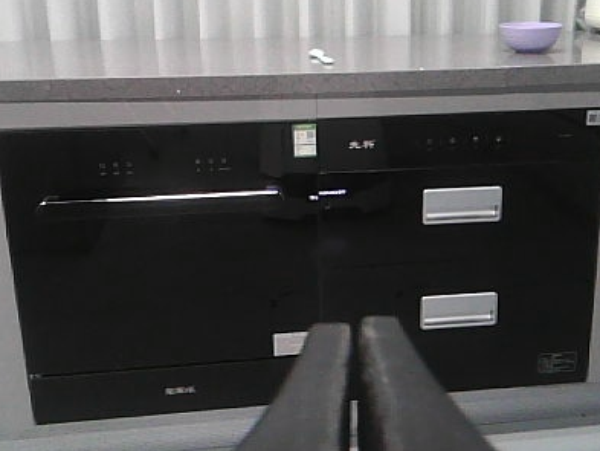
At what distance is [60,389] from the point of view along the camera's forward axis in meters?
1.563

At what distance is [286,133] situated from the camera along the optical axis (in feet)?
4.622

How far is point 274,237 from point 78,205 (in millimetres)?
366

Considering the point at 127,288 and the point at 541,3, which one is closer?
the point at 127,288

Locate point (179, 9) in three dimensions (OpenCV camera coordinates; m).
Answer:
(-0.316, -0.567, 1.988)

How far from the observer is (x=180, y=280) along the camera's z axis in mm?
1503

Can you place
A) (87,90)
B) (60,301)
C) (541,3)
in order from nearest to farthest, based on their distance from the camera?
(87,90), (60,301), (541,3)

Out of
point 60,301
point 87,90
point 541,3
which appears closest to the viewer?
point 87,90

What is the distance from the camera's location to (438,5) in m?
1.948

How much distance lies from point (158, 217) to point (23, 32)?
85.7cm

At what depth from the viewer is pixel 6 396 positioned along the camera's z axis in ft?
5.130

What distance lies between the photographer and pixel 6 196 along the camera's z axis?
142.7cm

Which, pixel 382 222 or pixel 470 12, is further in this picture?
pixel 470 12

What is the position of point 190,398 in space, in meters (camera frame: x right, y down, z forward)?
(-0.221, 0.350, 1.588)

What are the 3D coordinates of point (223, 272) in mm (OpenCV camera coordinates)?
(-148, 92, 1503)

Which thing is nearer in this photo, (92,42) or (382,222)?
(382,222)

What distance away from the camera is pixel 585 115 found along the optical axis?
1430 millimetres

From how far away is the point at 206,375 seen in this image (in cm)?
157.7

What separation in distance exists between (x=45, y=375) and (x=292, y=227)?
0.568 meters

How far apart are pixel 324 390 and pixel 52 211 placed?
143.8 cm

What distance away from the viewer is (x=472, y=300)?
156.5 cm

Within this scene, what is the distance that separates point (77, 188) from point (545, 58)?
930mm

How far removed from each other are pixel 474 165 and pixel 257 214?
0.432 metres
